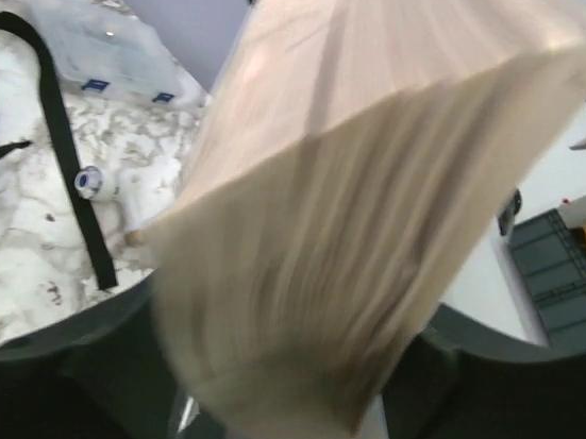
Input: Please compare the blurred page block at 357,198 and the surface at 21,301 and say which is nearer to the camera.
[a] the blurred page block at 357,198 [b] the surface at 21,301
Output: a
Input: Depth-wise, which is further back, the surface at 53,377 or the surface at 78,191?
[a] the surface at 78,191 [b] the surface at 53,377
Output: a
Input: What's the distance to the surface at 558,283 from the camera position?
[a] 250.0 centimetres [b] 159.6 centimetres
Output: a
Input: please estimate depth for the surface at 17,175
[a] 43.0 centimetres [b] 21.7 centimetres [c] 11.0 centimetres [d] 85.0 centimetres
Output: a
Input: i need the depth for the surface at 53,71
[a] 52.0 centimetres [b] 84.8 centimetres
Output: a
